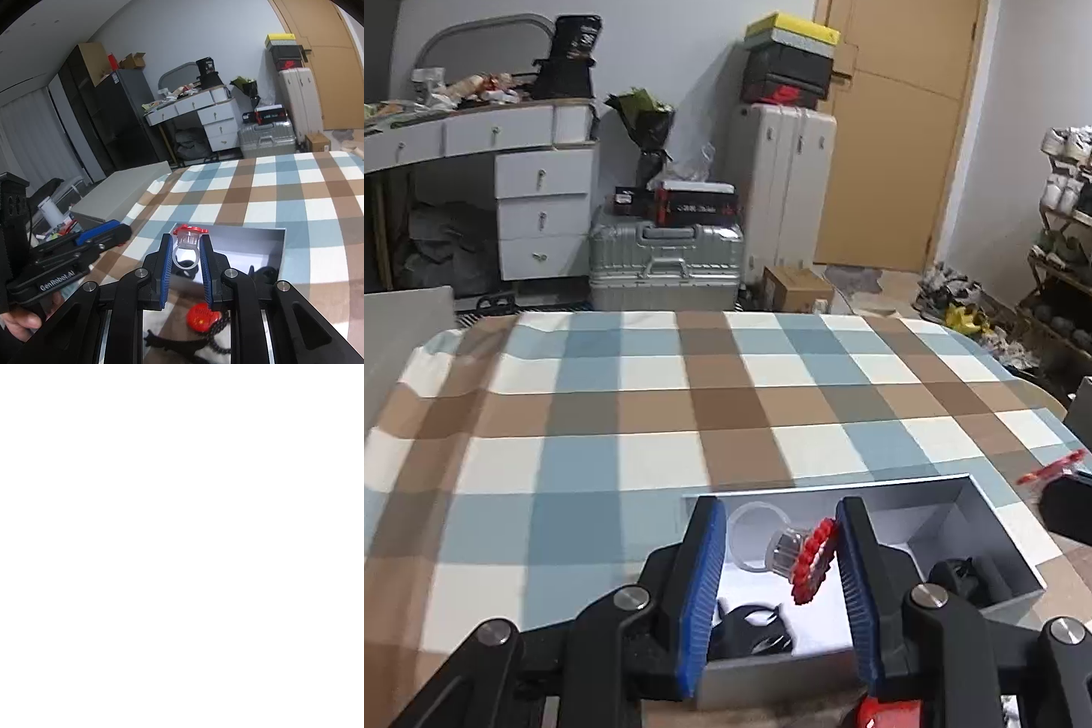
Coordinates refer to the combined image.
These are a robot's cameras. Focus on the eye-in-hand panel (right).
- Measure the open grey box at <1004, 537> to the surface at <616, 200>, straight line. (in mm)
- About 1447 millimetres
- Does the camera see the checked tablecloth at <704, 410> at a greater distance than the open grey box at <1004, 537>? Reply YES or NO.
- YES
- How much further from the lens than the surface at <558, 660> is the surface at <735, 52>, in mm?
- About 1615 millimetres
